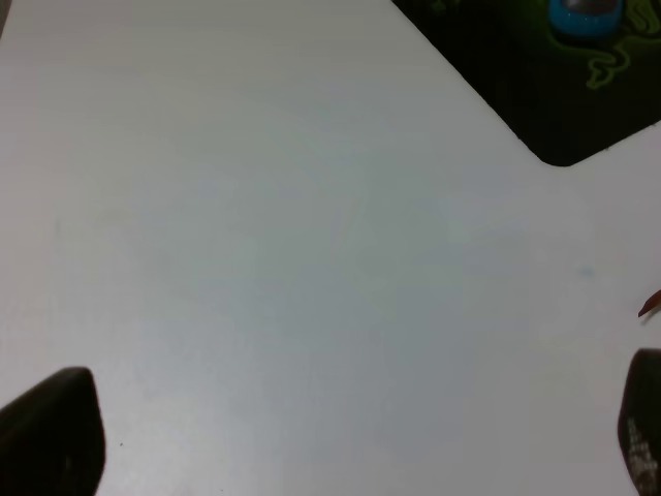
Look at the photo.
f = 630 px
Prompt: Looking at this photo, what's the depth of the spot at pixel (571, 426)? Use a full sentence.
Response: The spot at pixel (571, 426) has a depth from the camera of 34.7 cm.

Prompt: From this vantage point, how far off is the spot at pixel (637, 47)? Use a full sentence.
Response: From the viewpoint of this photo, the spot at pixel (637, 47) is 49.7 cm away.

Prompt: What's the camera depth reading for the spot at pixel (40, 220)? Use a full sentence.
Response: The image puts the spot at pixel (40, 220) at a depth of 44.0 cm.

Prompt: How far is the spot at pixel (99, 218) from where the picture was taken? Use a full sentence.
Response: The spot at pixel (99, 218) lies at roughly 43.8 cm from the camera.

Prompt: Report the depth value at the spot at pixel (570, 295). Use a full sentence.
Response: The estimated depth of the spot at pixel (570, 295) from the camera is 38.9 cm.

Prompt: What's the depth of the spot at pixel (480, 254) in this frame? Use a full sentence.
Response: The scene depth at the spot at pixel (480, 254) is 40.7 cm.

Prompt: Let me know the depth of the spot at pixel (644, 84). Use a full sentence.
Response: Along the camera's viewing axis, the spot at pixel (644, 84) is 47.6 cm out.

